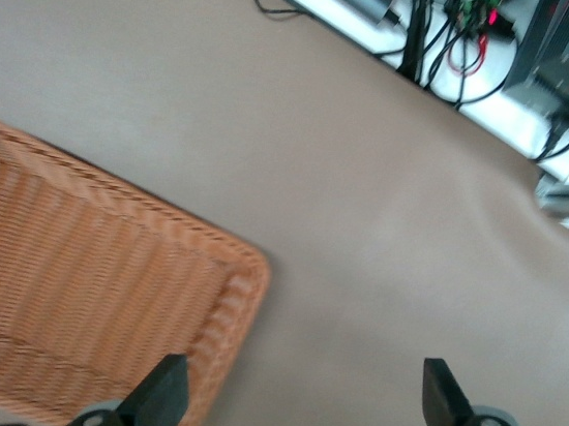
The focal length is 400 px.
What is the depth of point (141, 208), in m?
0.406
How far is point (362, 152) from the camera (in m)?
0.508
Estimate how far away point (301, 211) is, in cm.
49.5
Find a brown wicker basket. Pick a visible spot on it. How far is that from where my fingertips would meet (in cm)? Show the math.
Where the fingertips would meet: at (306, 379), depth ≈ 16.4 cm
Brown wicker basket: at (115, 280), depth ≈ 44.7 cm
Forward = object depth − fingertip depth = 44.7 − 16.4 = 28.3 cm
Right of the fingertips ≈ -23.2 cm
Down from the fingertips ≈ -0.3 cm
Total distance = √(forward² + right² + down²) = √(28.3² + (-23.2)² + (-0.3)²) = 36.6 cm
